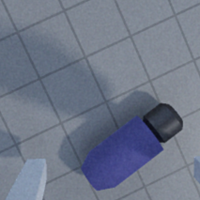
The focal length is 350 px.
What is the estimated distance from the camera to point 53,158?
0.526 ft

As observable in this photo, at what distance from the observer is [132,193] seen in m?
0.169

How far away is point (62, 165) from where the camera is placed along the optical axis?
0.162 metres

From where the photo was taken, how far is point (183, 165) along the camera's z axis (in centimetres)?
17.1

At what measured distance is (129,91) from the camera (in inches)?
6.32

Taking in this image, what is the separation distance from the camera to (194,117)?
0.550 feet

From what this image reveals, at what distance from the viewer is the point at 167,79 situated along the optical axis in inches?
6.39
